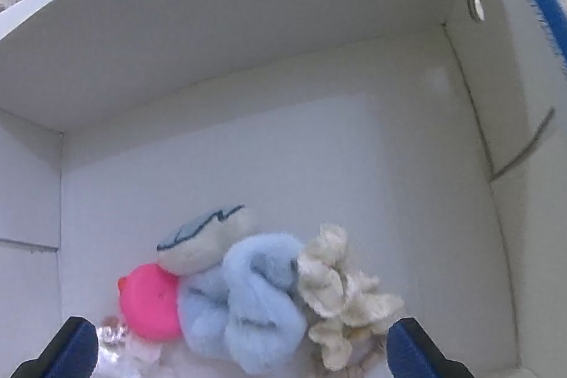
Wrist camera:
### If the camera pans steadily, which direction, right or left, keeps the pink toy in view the longest?
Left

### If you covered the right half of this photo with your hand, would most of the pink toy still be visible?
Yes

### Discarding the one that sits higher in the picture, which of the grey-and-blue plush or the pink toy is kept?
The pink toy

